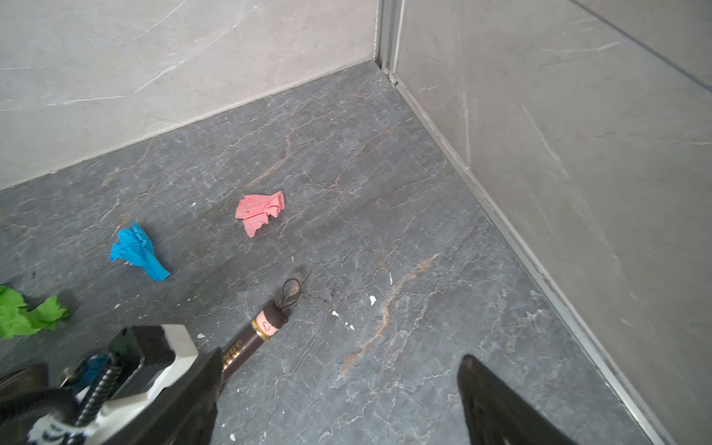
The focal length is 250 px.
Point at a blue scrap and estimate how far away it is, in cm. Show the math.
Location: (132, 249)
Edges: (118, 233), (151, 278)
Span in the image = √((151 - 118)² + (278 - 233)²) = 56 px
True span ≈ 7.8 cm
Distance = focal length · true span / span in the image = 250 · 7.8 / 56 = 34.8 cm
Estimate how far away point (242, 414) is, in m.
0.259
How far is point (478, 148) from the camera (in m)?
0.381
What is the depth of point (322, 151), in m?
0.394
